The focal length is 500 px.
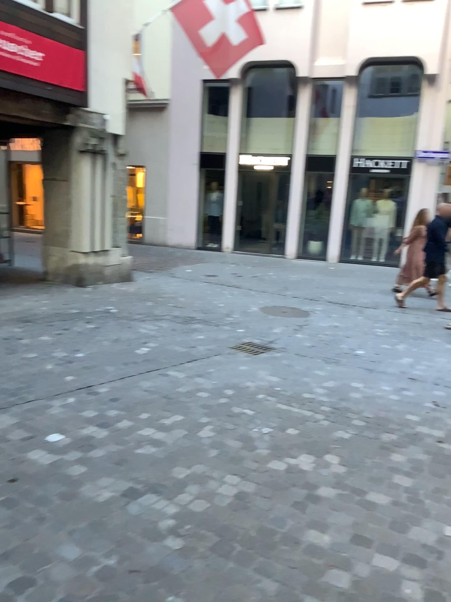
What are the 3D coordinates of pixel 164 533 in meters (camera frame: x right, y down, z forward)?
(-0.25, 0.98, 2.05)

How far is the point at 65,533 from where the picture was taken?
1992 millimetres

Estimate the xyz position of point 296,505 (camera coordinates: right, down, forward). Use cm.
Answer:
(33, 99, 234)

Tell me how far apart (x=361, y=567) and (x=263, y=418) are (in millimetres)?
1459

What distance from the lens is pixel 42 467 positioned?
2488mm

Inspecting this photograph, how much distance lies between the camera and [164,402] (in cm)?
351

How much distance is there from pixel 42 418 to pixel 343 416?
79.7 inches

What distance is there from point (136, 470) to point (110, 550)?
0.63 m

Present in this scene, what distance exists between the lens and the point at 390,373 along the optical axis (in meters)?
4.68

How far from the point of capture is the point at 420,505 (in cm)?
243

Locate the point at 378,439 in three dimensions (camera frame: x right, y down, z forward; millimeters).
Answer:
(985, 932, 3199)

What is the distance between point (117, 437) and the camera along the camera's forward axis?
2896 millimetres

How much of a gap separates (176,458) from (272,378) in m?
1.70

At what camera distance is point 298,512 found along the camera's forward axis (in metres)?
2.28

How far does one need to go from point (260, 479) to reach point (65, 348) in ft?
8.74

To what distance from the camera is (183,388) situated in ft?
12.6

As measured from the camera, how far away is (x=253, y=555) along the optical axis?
196cm
